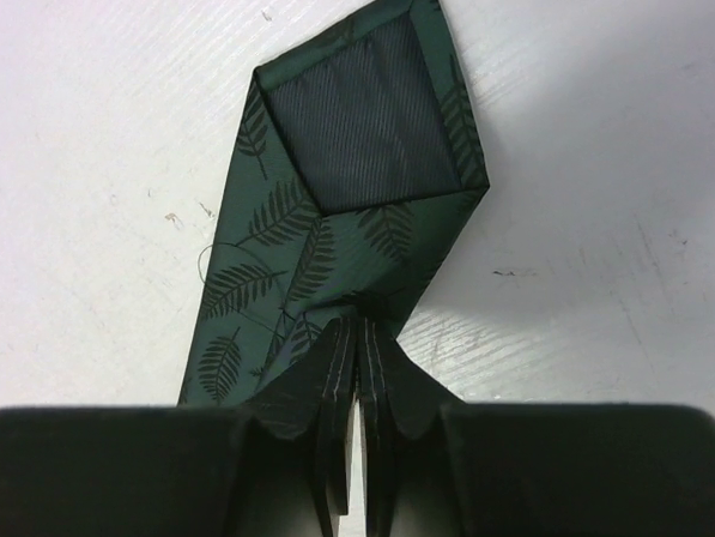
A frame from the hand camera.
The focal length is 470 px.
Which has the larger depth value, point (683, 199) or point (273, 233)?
Point (273, 233).
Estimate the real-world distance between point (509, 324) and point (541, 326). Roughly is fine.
Close to 1 cm.
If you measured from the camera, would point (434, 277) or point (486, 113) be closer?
That would be point (486, 113).
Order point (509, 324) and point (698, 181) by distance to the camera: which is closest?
Point (698, 181) is nearer the lens.
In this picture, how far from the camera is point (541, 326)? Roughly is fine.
It's roughly 15 cm from the lens.
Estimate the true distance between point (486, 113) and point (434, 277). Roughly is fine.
5 cm or so.
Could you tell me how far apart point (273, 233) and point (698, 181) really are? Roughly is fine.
My estimate is 12 cm.
